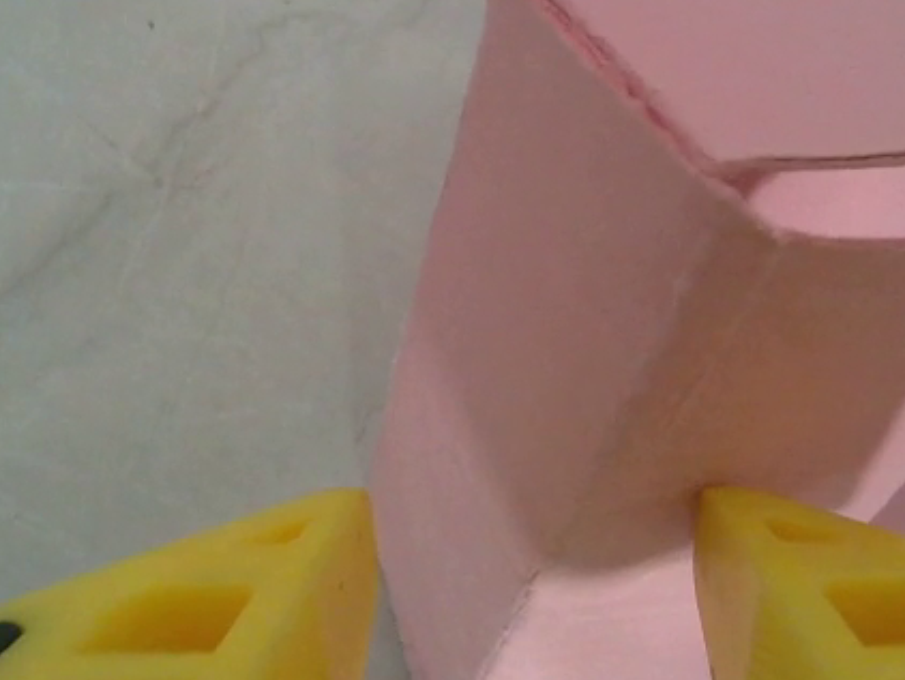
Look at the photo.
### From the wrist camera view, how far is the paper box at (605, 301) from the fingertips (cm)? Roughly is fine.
3

